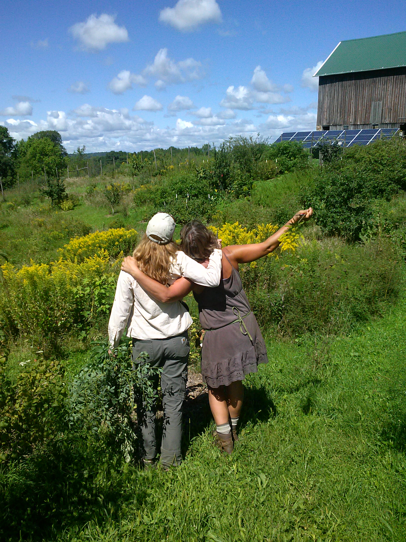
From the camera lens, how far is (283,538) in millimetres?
2184

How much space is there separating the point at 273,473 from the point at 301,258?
152 inches

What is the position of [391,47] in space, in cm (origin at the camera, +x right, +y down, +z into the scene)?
(1227, -1458, 2514)

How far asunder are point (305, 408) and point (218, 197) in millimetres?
12299

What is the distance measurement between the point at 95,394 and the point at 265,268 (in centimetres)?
372

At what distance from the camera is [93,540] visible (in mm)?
2176

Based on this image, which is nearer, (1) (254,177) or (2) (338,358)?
(2) (338,358)

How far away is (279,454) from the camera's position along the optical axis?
114 inches

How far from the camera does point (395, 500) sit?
2391 mm

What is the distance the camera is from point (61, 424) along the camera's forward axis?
8.85 ft

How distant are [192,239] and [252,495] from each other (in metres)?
1.75

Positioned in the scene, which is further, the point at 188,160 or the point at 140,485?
the point at 188,160

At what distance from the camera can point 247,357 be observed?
2.83m

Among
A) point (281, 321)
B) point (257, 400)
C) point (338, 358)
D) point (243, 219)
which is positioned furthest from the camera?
point (243, 219)

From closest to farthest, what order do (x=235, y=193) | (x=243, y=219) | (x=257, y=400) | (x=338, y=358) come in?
(x=257, y=400), (x=338, y=358), (x=243, y=219), (x=235, y=193)

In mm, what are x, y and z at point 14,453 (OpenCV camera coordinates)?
(-1273, 1234, 2605)

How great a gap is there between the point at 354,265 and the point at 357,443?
130 inches

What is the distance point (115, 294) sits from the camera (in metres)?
2.52

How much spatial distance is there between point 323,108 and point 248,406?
27.7 metres

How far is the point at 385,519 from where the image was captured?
7.45 feet

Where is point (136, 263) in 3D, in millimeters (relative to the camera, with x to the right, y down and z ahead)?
(-446, -53, 2588)

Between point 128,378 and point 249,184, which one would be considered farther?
point 249,184

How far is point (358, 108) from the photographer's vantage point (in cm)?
2536
